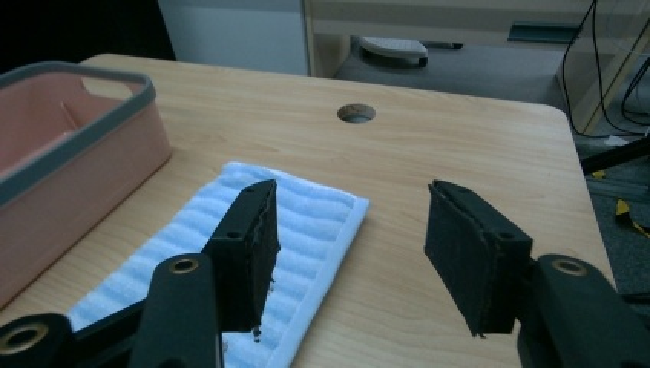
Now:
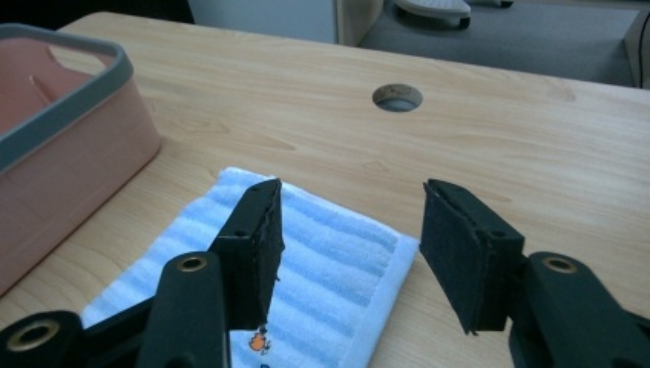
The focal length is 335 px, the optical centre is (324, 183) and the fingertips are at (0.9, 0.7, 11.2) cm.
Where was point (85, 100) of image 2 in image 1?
[116, 118]
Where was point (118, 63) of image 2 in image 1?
[145, 89]
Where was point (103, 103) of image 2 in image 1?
[129, 121]
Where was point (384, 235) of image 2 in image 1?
[346, 197]
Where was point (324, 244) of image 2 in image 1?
[303, 208]
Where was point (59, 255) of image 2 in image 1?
[82, 244]
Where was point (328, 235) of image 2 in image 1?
[306, 201]
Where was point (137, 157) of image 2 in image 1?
[155, 159]
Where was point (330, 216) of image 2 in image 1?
[307, 189]
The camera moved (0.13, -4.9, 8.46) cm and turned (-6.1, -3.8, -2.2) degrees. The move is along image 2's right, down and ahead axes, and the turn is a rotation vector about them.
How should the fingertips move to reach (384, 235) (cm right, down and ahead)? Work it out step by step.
Match in image 1: (346, 197)
Lens distortion: small
Without the rotation = (346, 197) rotated by (6.1, 3.8, 2.2) degrees = (369, 163)
Disparity in y = 163 - 235 = -72 px
Pixels from centre = 163 - 183 = -20 px
Depth = (focal length * move down - pixels from centre * move ahead) / disparity = (335 * (-4.9) - (-20) * 8.46) / (-72) = (-1641.5 - (-169.2)) / (-72) = -1472.3 / (-72) = 20.4 cm
Right of the camera = (x - centre x) * depth / focal length = (384 - 324) * 20.4 / 335 = 3.7 cm
Down from the camera = (y - centre y) * depth / focal length = (235 - 183) * 20.4 / 335 = 3.2 cm
Offset = (right, down, depth) - fingertips = (3.7, 3.2, 20.4) - (0.9, 0.7, 11.2) = (2.8, 2.5, 9.2) cm
Would closing now pinch that exact spot? no
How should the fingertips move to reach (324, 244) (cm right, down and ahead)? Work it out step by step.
Match in image 1: (303, 208)
Lens distortion: small
Without the rotation = (303, 208) rotated by (6.1, 3.8, 2.2) degrees = (325, 172)
Disparity in y = 172 - 244 = -72 px
Pixels from centre = 172 - 183 = -11 px
Depth = (focal length * move down - pixels from centre * move ahead) / disparity = (335 * (-4.9) - (-11) * 8.46) / (-72) = (-1641.5 - (-93.06)) / (-72) = -1548.44 / (-72) = 21.5 cm
Right of the camera = (x - centre x) * depth / focal length = (324 - 324) * 21.5 / 335 = 0.0 cm
Down from the camera = (y - centre y) * depth / focal length = (244 - 183) * 21.5 / 335 = 3.9 cm
Offset = (right, down, depth) - fingertips = (0.0, 3.9, 21.5) - (0.9, 0.7, 11.2) = (-0.9, 3.2, 10.3) cm
Would closing now pinch that exact spot? no
